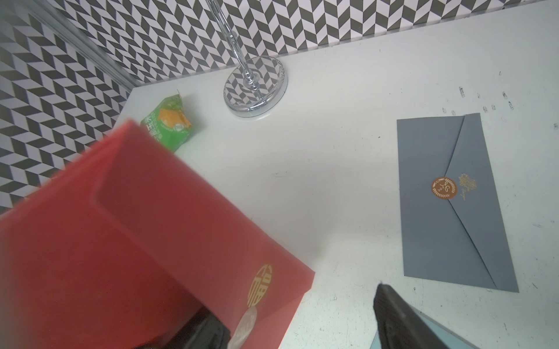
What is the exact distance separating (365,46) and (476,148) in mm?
278

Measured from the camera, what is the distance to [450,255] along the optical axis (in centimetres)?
22.9

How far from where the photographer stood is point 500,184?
0.798 ft

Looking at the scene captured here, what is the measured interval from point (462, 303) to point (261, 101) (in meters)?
0.415

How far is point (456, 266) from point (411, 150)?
0.493ft

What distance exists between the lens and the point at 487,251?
8.68 inches

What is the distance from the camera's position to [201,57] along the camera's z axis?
1.620 ft

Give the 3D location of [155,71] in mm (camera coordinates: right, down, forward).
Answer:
(-388, -290, 547)

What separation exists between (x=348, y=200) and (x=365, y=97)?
184 mm

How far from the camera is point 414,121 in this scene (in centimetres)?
30.7

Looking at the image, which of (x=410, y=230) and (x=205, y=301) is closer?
(x=205, y=301)

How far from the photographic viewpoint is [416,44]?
36.8cm

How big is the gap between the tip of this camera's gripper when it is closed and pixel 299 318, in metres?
0.190

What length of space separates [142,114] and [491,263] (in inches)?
30.06

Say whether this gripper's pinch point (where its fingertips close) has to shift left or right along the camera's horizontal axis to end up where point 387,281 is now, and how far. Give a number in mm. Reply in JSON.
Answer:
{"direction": "right", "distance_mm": 114}

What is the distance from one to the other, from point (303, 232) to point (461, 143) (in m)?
0.251

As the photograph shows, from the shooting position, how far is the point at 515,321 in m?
0.195

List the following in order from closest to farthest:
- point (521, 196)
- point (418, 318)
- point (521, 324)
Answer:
point (418, 318) → point (521, 324) → point (521, 196)

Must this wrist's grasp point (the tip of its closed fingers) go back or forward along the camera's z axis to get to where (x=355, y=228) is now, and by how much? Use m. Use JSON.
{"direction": "forward", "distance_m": 0.176}

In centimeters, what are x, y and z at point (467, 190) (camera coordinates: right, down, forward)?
(22.3, 1.0, 24.9)

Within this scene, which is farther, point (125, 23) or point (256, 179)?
point (125, 23)

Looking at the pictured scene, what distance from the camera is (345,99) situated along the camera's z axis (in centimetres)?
36.1

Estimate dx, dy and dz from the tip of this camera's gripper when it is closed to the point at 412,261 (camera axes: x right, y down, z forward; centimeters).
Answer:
(14.4, 4.0, 14.2)

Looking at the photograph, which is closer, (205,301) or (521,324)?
(205,301)

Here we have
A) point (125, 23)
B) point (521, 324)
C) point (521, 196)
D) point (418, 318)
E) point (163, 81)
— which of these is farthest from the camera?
point (163, 81)

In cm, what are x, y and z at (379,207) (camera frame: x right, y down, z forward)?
(12.0, 3.3, 27.3)

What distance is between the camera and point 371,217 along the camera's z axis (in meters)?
0.271
